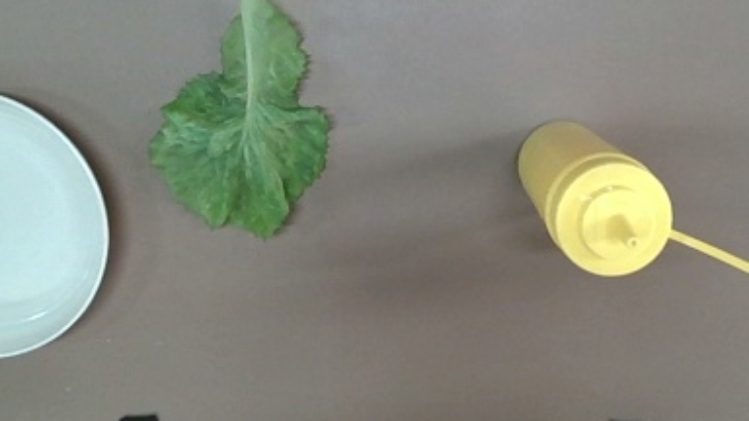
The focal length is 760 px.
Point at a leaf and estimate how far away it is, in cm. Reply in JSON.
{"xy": [238, 151], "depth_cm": 53.1}
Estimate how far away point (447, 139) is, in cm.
54.8
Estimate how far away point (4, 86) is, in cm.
53.9
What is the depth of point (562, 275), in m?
0.567
